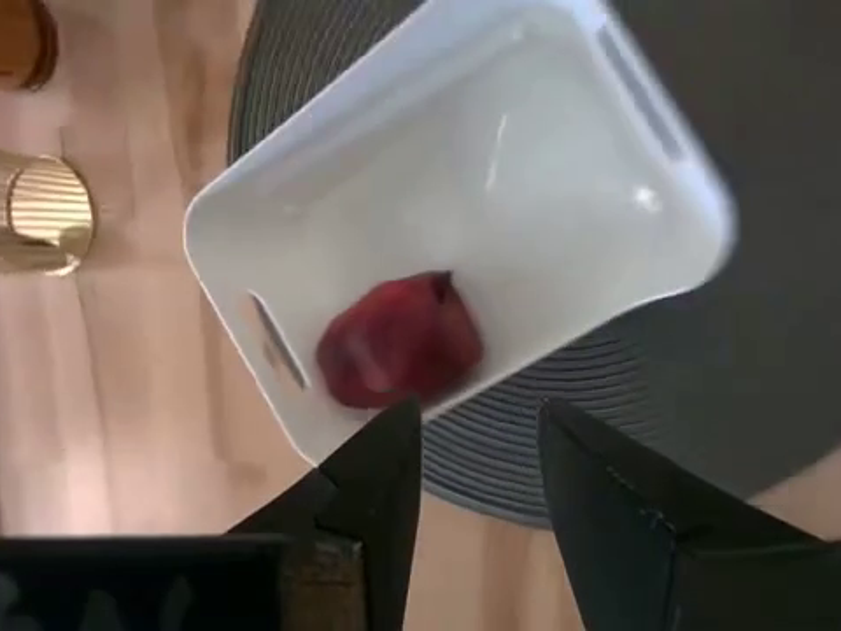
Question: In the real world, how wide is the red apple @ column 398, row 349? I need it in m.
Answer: 0.076 meters.

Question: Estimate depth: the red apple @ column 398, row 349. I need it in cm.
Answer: 25.0 centimeters.

